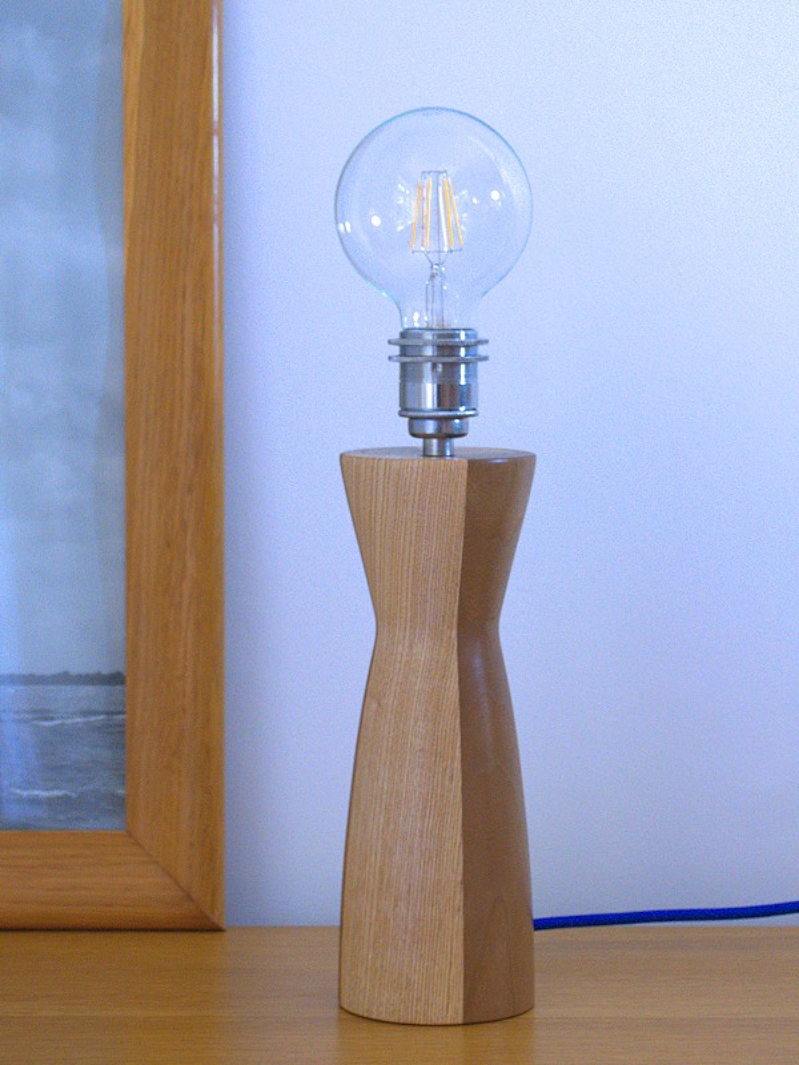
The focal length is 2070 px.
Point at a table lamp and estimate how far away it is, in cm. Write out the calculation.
Position in the image: (436, 594)
Edges: (436, 108), (436, 1020)
Apparent size = 1020 - 108 = 912 px
True size ≈ 43.9 cm
Distance = focal length * true size / apparent size = 2070 * 43.9 / 912 = 99.6 cm
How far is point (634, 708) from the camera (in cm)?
119.6
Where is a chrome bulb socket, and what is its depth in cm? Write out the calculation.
Position in the image: (438, 384)
Edges: (437, 457), (438, 329)
Apparent size = sqrt((438 - 437)^2 + (457 - 329)^2) = 128 px
True size ≈ 6.2 cm
Distance = focal length * true size / apparent size = 2070 * 6.2 / 128 = 100.3 cm
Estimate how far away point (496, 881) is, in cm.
99.6
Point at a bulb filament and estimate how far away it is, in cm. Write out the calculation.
Position in the image: (436, 237)
Edges: (436, 171), (436, 326)
Apparent size = 326 - 171 = 155 px
True size ≈ 7.7 cm
Distance = focal length * true size / apparent size = 2070 * 7.7 / 155 = 102.8 cm
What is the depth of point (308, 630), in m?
1.191
